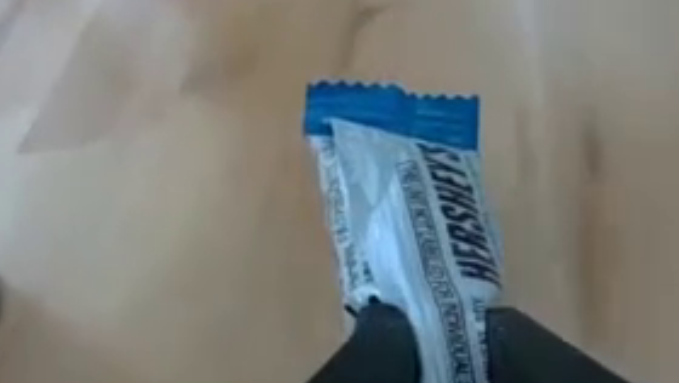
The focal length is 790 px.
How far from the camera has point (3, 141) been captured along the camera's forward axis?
210mm

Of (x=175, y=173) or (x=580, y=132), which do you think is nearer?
(x=580, y=132)

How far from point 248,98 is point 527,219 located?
0.080 meters

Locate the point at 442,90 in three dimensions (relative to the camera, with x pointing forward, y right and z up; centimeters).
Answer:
(16.9, 2.2, 2.2)

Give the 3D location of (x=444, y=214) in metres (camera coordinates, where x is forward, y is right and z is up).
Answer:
(0.115, 0.016, -0.003)

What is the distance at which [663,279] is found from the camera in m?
0.120

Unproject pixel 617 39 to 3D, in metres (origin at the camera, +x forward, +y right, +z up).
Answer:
(0.163, 0.058, 0.032)

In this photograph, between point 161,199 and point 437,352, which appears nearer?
point 437,352

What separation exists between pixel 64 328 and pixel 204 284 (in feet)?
0.097

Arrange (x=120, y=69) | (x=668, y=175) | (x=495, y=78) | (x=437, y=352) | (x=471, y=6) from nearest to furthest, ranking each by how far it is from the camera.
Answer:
(x=437, y=352)
(x=668, y=175)
(x=495, y=78)
(x=471, y=6)
(x=120, y=69)

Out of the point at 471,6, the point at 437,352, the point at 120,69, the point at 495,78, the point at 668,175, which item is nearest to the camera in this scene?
the point at 437,352

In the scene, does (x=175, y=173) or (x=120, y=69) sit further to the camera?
(x=120, y=69)

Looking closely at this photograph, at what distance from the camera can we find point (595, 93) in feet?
0.505

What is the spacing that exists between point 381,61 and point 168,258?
0.218 feet

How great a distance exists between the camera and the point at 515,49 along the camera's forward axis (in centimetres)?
17.1

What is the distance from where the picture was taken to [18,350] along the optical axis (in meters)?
0.155

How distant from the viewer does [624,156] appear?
0.140 meters

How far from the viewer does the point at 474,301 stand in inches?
4.13

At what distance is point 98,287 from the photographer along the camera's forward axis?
160 millimetres

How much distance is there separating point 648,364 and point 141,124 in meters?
0.132

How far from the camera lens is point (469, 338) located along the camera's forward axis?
100 mm

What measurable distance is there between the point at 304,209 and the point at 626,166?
0.062 meters

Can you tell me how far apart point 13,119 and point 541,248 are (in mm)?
152
